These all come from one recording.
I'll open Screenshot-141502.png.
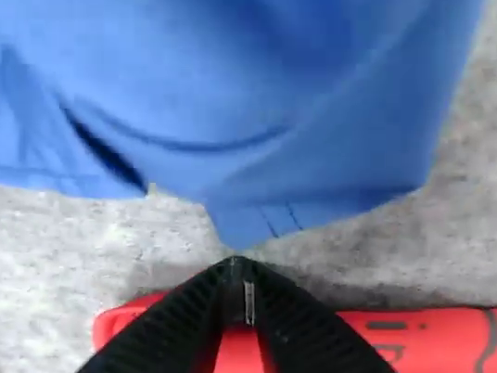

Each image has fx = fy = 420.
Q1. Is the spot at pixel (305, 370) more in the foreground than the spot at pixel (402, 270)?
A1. yep

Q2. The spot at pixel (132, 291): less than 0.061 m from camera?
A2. nope

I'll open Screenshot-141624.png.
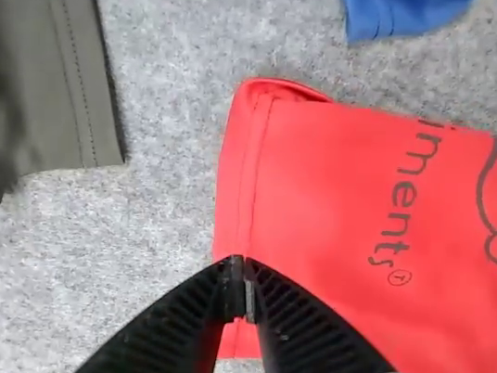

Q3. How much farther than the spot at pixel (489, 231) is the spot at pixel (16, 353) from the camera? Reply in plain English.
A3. My estimate is 0.050 m.

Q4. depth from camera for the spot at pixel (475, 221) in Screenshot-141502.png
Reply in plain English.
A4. The spot at pixel (475, 221) in Screenshot-141502.png sits about 0.103 m away.

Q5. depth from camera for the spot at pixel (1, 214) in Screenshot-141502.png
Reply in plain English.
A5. That's 0.105 m.

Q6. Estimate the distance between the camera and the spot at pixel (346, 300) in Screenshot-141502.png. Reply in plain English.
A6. Depth: 0.119 m.

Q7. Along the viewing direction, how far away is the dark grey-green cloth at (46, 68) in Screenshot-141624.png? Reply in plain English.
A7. Close to 0.173 m.

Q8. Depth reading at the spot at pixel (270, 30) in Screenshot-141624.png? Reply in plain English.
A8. I'd say 0.167 m.

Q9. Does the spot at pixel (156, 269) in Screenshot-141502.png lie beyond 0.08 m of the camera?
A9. yep

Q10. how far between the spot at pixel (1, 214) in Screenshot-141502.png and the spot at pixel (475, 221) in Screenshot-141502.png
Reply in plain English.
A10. Best guess: 0.117 m.

